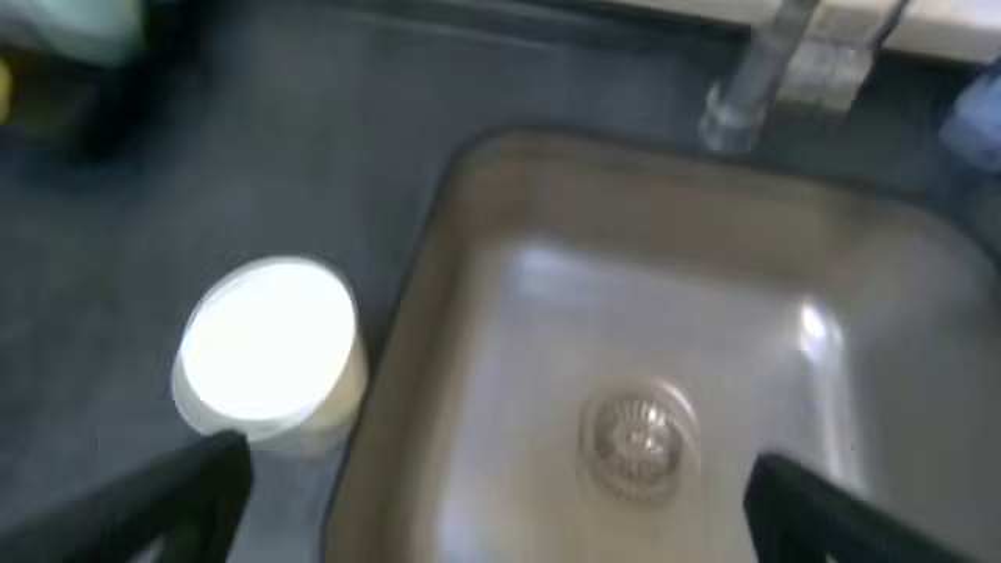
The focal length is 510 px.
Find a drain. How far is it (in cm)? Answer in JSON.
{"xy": [631, 432], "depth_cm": 49.3}
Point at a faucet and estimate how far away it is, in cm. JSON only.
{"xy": [801, 68], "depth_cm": 37.6}
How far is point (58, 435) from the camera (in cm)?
28.5
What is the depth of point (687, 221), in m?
0.476
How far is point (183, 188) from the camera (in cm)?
36.6
